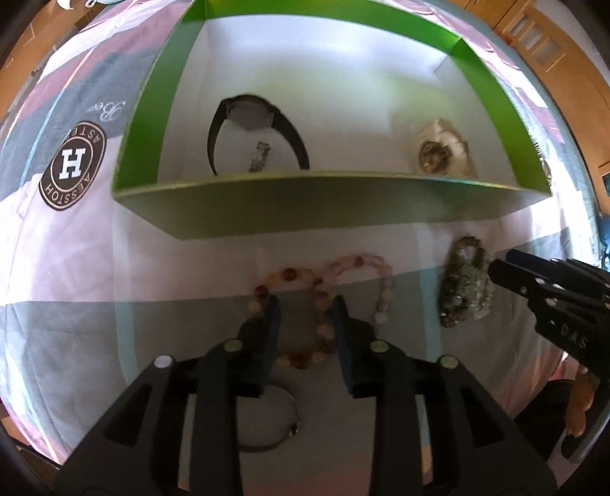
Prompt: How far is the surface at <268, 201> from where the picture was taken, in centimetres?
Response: About 8.7 cm.

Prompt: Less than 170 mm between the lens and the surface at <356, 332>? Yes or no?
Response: Yes.

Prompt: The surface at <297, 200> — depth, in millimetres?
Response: About 89 mm.

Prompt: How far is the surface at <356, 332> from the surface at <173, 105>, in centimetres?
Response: About 15.4 cm.

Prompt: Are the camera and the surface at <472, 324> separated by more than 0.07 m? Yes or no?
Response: Yes.

